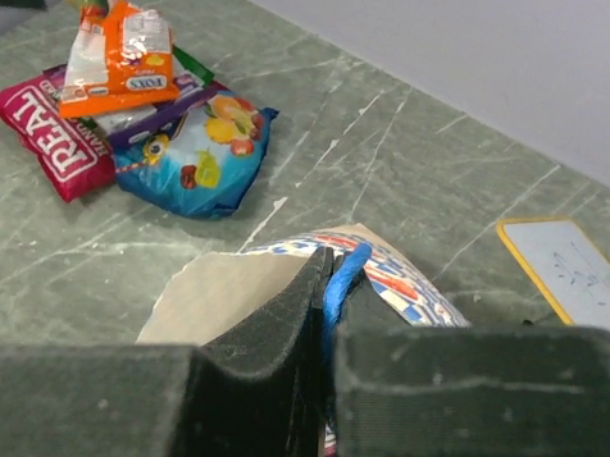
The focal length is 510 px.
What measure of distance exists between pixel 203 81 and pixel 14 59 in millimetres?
300

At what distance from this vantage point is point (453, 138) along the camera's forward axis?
0.692m

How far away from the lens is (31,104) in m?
0.625

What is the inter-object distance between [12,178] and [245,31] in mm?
387

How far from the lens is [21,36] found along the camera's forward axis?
763mm

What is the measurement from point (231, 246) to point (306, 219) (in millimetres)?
96

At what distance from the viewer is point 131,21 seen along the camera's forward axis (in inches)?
22.97

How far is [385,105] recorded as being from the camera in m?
0.718

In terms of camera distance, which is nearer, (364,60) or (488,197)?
(488,197)

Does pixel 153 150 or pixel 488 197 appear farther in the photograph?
pixel 488 197

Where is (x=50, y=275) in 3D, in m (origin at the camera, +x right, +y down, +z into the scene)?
(-0.276, 0.051, 0.580)

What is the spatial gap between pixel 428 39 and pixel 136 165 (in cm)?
41.8

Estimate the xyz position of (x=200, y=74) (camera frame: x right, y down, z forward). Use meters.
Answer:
(-0.138, -0.204, 0.674)

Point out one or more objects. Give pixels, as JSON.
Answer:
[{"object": "blue cord handle", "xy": [344, 279]}]

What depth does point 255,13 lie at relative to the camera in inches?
31.77

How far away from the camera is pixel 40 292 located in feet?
1.872

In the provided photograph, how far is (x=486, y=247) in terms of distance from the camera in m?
0.608

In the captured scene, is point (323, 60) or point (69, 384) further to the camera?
point (323, 60)
